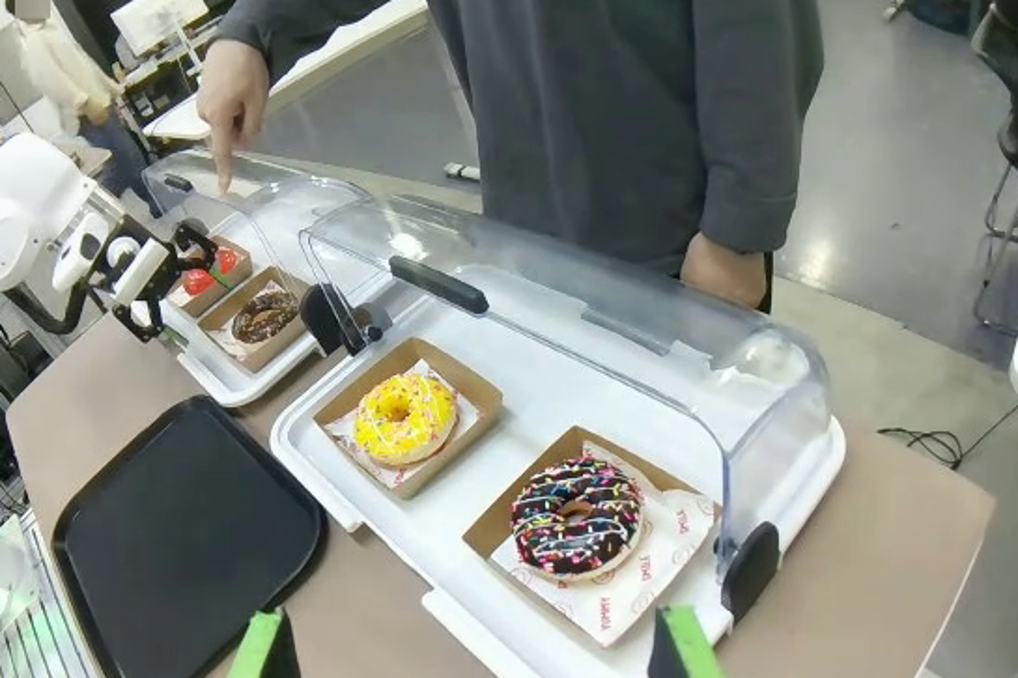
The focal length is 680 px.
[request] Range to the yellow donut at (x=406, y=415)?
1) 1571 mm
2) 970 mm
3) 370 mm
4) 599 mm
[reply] 4)
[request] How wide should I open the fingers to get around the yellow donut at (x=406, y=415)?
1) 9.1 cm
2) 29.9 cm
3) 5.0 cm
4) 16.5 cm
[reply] 1)
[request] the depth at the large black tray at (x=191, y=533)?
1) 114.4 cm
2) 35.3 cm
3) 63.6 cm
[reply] 3)
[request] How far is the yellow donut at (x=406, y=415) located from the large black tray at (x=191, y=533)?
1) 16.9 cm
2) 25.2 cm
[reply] 2)
